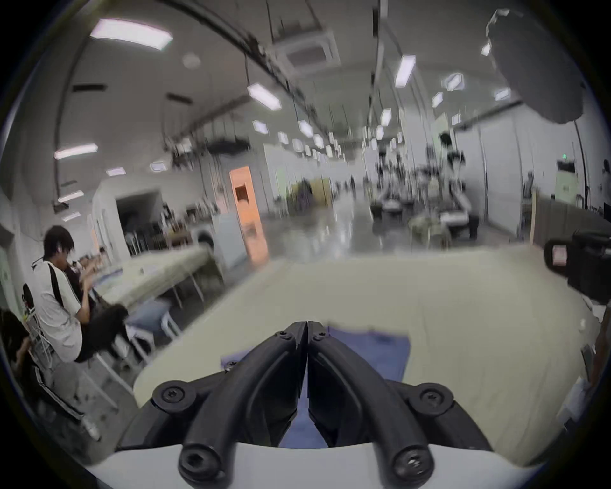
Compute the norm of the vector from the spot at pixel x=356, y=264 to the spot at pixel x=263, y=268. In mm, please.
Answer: 598
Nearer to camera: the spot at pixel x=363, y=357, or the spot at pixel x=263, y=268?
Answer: spot at pixel x=363, y=357
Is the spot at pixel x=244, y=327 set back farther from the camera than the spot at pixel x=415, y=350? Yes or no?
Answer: Yes
